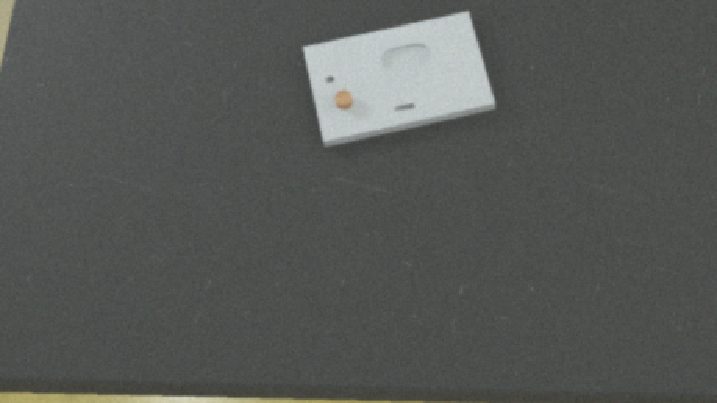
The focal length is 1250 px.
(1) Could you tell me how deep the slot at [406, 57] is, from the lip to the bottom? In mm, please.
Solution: 3 millimeters
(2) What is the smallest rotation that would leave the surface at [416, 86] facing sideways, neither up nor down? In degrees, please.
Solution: 90°
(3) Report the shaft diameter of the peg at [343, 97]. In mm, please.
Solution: 12 millimeters
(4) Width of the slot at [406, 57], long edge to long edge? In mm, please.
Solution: 18 millimeters
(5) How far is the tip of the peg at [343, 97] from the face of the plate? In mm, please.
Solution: 7 millimeters
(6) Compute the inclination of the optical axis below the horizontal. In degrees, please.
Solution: 65°
